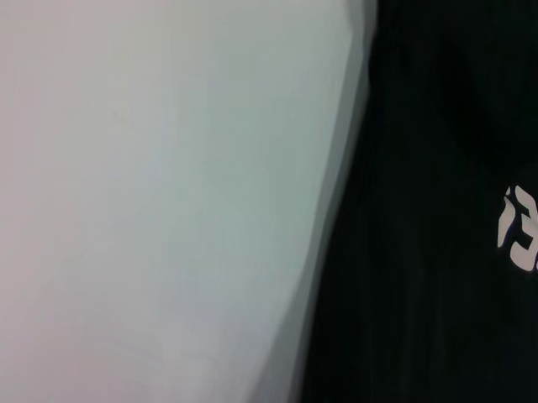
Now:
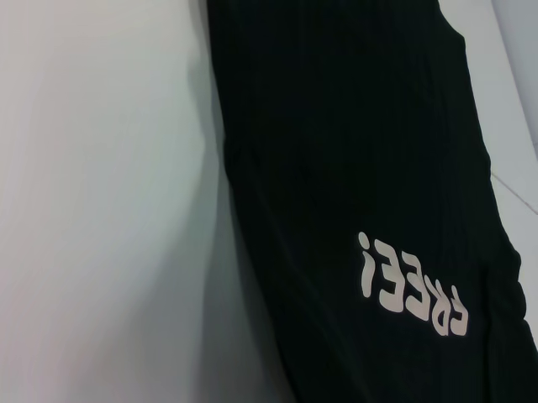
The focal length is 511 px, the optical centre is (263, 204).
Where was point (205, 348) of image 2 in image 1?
[323, 264]
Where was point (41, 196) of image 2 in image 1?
[180, 62]
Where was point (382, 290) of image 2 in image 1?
[515, 243]
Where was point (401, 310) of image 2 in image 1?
[531, 268]
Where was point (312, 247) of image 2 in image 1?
[450, 179]
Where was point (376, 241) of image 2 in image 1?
[517, 188]
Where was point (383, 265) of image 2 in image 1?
[523, 216]
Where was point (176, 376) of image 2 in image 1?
[291, 286]
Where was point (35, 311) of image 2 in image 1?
[161, 185]
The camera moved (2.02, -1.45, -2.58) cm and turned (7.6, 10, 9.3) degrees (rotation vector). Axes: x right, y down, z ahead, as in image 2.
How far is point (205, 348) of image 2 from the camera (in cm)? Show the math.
Match in image 1: (323, 264)
Lens distortion: small
Corrected for the turn = (323, 264) rotated by (-7.6, -10, -9.3) degrees = (249, 330)
Shift in x = 249 - 205 = 44 px
Pixels from centre = 249 - 263 = -14 px
Depth = (focal length · move right - pixels from centre · move ahead) / shift = (511 · 2.02 - (-14) · (-2.58)) / 44 = (1032.22 - 36.12) / 44 = 996.1 / 44 = 22.6 cm
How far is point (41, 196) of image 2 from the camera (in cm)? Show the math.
Match in image 1: (180, 62)
Lens distortion: small
Corrected for the turn = (180, 62) rotated by (-7.6, -10, -9.3) degrees = (71, 150)
Shift in y = 150 - 196 = -46 px
Pixels from centre = 150 - 204 = -54 px
Depth = (focal length · move down - pixels from centre · move ahead) / shift = (511 · (-1.45) - (-54) · (-2.58)) / (-46) = (-740.95 - 139.32) / (-46) = -880.27 / (-46) = 19.1 cm
